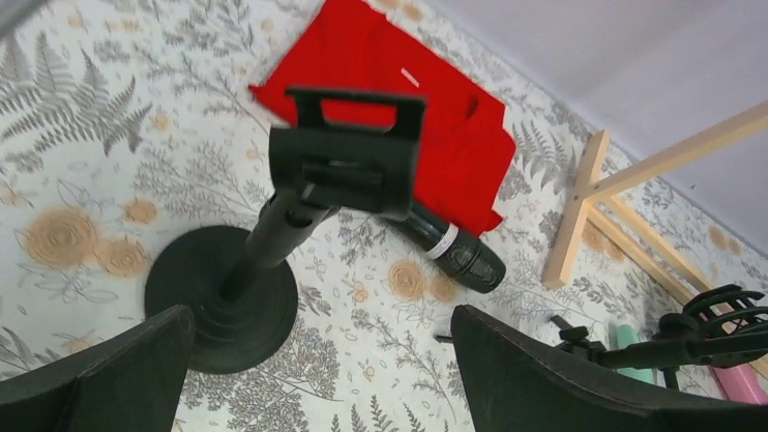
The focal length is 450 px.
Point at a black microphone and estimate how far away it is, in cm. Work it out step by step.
Location: (465, 258)
Edges: (435, 261), (461, 230)
Apparent size = √((461 - 435)² + (261 - 230)²) = 40 px
Physical size ≈ 3.6 cm
Depth = focal length × physical size / apparent size = 450 × 3.6 / 40 = 40.5 cm
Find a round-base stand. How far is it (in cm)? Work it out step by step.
Location: (245, 326)
Edges: (175, 239), (271, 355)
Apparent size = √((271 - 175)² + (355 - 239)²) = 151 px
Physical size ≈ 11.0 cm
Depth = focal length × physical size / apparent size = 450 × 11.0 / 151 = 32.8 cm
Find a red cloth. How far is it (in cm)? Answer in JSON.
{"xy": [355, 52], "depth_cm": 45.0}
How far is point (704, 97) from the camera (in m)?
0.562
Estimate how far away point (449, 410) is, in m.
0.386
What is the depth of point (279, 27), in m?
0.449
